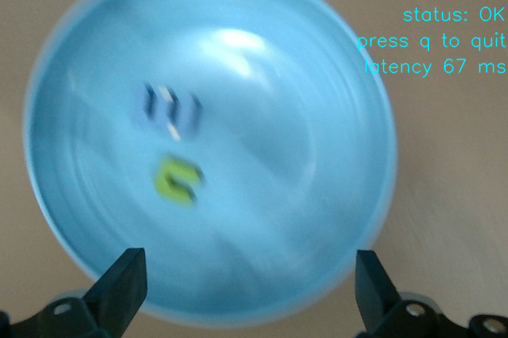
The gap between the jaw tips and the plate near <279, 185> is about 61 mm.
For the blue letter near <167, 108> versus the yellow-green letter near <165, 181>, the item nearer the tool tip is the yellow-green letter.
